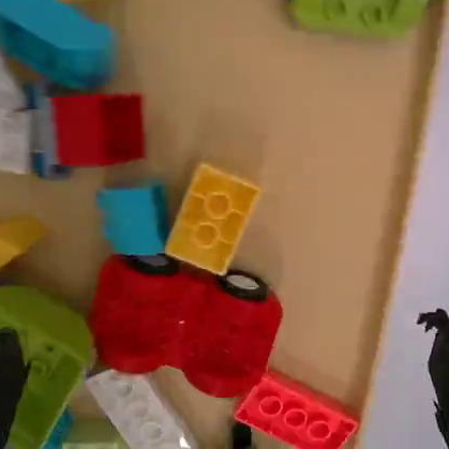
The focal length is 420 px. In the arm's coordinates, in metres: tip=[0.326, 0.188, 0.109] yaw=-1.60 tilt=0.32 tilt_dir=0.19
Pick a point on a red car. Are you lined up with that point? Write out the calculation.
Red car: at (186, 327)
Going straight down, the gripper lands at: (243, 234)
Error right in the image ≈ -0.029 m
Error up in the image ≈ -0.049 m
Image right, in the arm's axes = (cos(yaw), sin(yaw)) = (cos(-1.60), sin(-1.60)) = (-0.029, -1.000)
Image up, in the arm's axes = (-sin(yaw), cos(yaw)) = (1.000, -0.029)
Move = error right * image right + error up * image up = -0.029 * (-0.029, -1.000) + (-0.049) * (1.000, -0.029) = (-0.048, 0.030) m
Target = tip + move = (0.326, 0.188) + (-0.048, 0.030) = (0.278, 0.218) m
Distance to move = sqrt((-0.048)^2 + 0.030^2) = 0.057 m
Lined up (within 0.02 m)? 0.057 >= 0.02, so no
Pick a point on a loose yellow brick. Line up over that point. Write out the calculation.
Loose yellow brick: at (213, 220)
Going straight down, the gripper lands at: (243, 234)
Error right in the image ≈ -0.014 m
Error up in the image ≈ 0.007 m
Image right, in the arm's axes = (cos(yaw), sin(yaw)) = (cos(-1.60), sin(-1.60)) = (-0.029, -1.000)
Image up, in the arm's axes = (-sin(yaw), cos(yaw)) = (1.000, -0.029)
Move = error right * image right + error up * image up = -0.014 * (-0.029, -1.000) + 0.007 * (1.000, -0.029) = (0.007, 0.014) m
Target = tip + move = (0.326, 0.188) + (0.007, 0.014) = (0.333, 0.202) m
Distance to move = sqrt(0.007^2 + 0.014^2) = 0.016 m
Lined up before moving (within 0.02 m)? 0.016 < 0.02, so yes
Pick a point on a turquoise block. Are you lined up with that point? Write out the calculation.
Turquoise block: at (134, 220)
Going straight down, the gripper lands at: (243, 234)
Error right in the image ≈ -0.052 m
Error up in the image ≈ 0.007 m
Image right, in the arm's axes = (cos(yaw), sin(yaw)) = (cos(-1.60), sin(-1.60)) = (-0.029, -1.000)
Image up, in the arm's axes = (-sin(yaw), cos(yaw)) = (1.000, -0.029)
Move = error right * image right + error up * image up = -0.052 * (-0.029, -1.000) + 0.007 * (1.000, -0.029) = (0.009, 0.052) m
Target = tip + move = (0.326, 0.188) + (0.009, 0.052) = (0.335, 0.240) m
Distance to move = sqrt(0.009^2 + 0.052^2) = 0.053 m
Lined up (within 0.02 m)? 0.053 >= 0.02, so no
